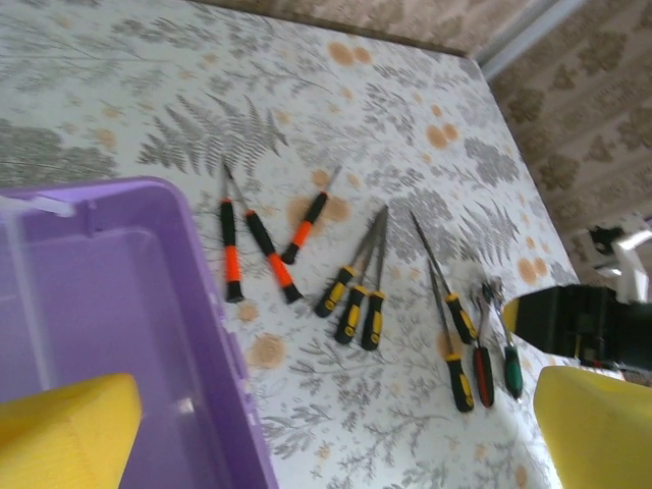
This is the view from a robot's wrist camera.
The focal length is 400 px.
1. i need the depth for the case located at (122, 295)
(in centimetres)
approximately 29.7 centimetres
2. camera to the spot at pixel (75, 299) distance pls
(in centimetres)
approximately 28.1 centimetres
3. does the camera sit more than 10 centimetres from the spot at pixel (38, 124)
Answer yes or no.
yes
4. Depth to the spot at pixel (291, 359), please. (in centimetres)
approximately 35.1 centimetres
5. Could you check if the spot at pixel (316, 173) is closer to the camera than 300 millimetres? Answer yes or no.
no
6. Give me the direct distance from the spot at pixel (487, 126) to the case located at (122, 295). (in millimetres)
approximately 619 millimetres
